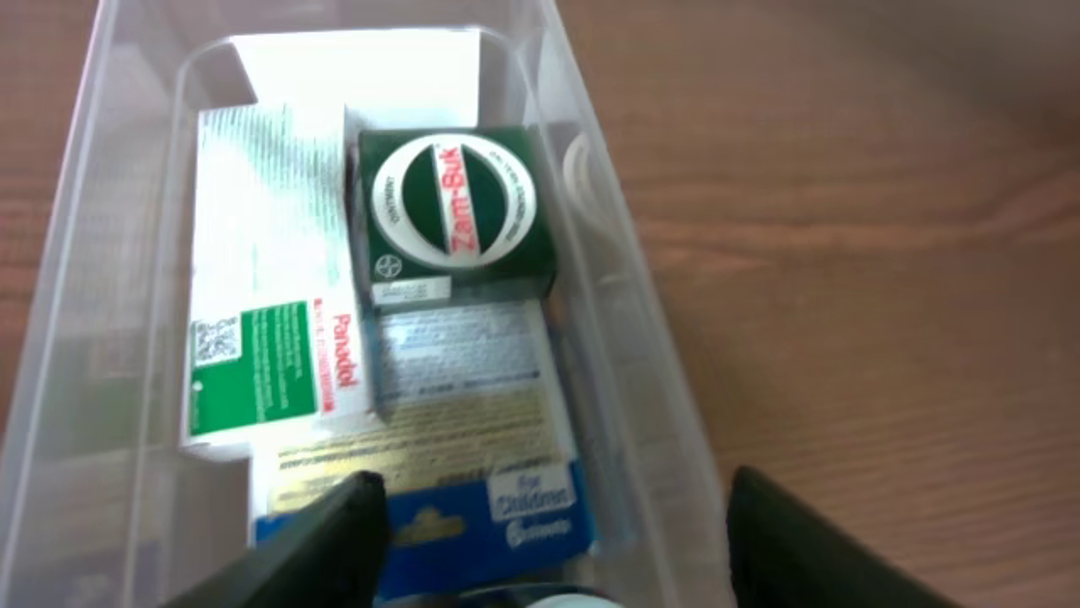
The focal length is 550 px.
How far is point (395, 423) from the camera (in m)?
0.18
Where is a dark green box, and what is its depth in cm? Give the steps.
Pixel: (459, 250)
Edge pixels: (361, 221), (545, 209)
Apparent span = √((545 − 361)² + (221 − 209)²) = 184 px
True span ≈ 6.2 cm
Distance = focal length × true span / apparent span = 550 × 6.2 / 184 = 18.5 cm
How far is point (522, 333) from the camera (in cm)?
20.1
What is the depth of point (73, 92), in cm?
26.3
